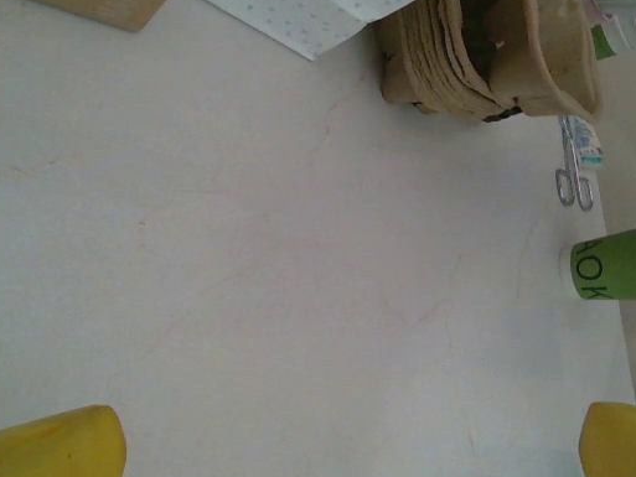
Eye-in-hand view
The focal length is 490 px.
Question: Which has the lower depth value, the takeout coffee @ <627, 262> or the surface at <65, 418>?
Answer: surface at <65, 418>

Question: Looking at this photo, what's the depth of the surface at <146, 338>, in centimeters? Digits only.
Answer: 21.8

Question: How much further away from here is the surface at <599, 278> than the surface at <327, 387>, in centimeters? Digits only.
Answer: 22.5

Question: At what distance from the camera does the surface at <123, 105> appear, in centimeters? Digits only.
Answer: 23.0

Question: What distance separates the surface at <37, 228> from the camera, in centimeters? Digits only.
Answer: 19.7

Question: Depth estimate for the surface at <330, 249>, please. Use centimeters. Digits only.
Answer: 30.3

